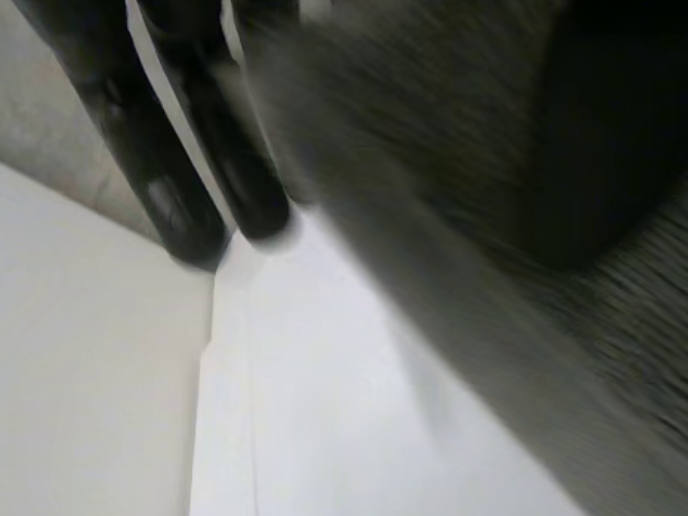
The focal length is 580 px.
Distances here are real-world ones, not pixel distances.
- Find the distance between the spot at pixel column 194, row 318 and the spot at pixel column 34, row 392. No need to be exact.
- About 18cm
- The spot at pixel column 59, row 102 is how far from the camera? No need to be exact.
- About 55cm
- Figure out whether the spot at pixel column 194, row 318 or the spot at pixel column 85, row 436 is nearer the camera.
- The spot at pixel column 85, row 436
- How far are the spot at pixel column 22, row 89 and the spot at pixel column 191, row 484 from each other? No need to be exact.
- About 40cm
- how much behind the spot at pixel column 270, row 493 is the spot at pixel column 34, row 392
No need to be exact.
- About 9cm
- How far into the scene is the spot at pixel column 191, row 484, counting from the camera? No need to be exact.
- About 36cm
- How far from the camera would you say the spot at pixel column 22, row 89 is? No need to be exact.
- About 54cm
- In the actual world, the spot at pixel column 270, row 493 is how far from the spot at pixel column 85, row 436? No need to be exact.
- About 15cm
